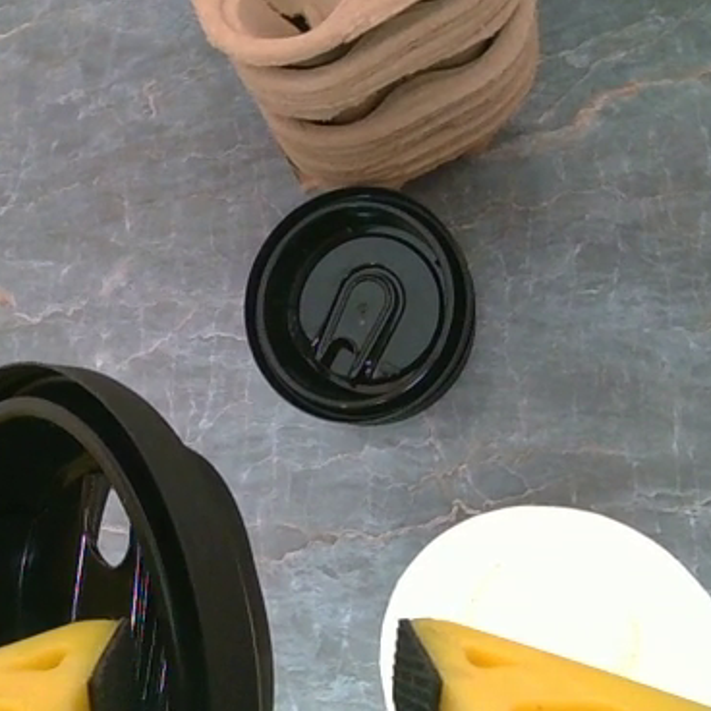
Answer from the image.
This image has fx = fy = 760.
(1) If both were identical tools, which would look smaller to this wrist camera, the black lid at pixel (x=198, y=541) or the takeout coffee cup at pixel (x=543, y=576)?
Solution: the takeout coffee cup
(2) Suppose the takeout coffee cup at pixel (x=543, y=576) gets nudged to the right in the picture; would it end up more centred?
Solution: no
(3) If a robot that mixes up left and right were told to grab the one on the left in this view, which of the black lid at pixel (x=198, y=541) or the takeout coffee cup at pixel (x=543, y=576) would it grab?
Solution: the takeout coffee cup
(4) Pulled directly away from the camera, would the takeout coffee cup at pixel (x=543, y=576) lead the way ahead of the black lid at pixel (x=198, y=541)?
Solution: yes
